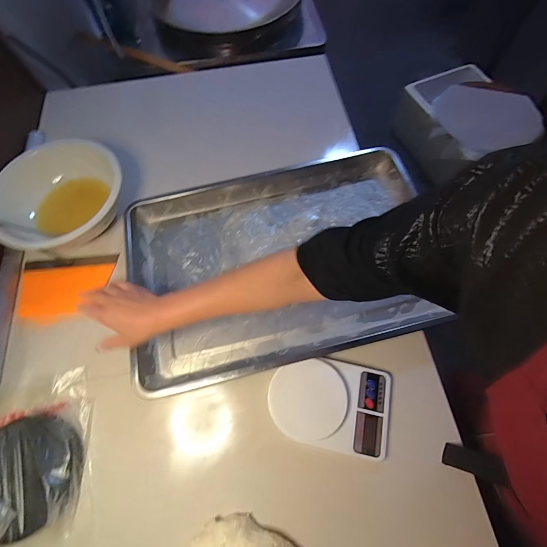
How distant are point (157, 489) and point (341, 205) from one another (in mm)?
631

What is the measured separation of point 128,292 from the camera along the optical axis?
0.456m

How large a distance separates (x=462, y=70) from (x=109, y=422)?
2.405 meters

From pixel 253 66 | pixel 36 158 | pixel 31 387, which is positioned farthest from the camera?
pixel 253 66

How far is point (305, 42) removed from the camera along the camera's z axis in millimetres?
1073

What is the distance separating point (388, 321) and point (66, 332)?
60.7 centimetres

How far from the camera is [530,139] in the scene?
144.5 centimetres

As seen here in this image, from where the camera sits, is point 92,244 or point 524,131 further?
point 524,131

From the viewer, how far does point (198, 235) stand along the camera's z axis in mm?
616

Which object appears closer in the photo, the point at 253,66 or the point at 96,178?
the point at 96,178

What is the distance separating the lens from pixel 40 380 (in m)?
0.516

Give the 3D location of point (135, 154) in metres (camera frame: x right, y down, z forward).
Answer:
(-0.449, -0.389, 0.932)

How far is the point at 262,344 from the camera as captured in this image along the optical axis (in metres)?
0.530

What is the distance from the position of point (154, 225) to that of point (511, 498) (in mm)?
742

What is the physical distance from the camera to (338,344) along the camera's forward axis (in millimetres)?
481

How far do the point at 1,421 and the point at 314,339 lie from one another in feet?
1.831

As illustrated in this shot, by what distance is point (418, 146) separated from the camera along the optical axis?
1.609 metres

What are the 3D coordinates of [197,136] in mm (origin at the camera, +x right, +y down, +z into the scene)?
(-268, -485, 1012)

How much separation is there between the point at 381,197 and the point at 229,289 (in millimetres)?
437

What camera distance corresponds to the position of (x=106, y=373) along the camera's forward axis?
521 mm

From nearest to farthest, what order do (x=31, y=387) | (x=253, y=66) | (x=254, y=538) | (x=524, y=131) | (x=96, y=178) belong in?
(x=254, y=538)
(x=31, y=387)
(x=96, y=178)
(x=253, y=66)
(x=524, y=131)

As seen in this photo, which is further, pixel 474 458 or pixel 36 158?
pixel 36 158

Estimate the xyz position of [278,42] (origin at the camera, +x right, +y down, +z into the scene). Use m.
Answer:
(0.020, -0.835, 1.035)
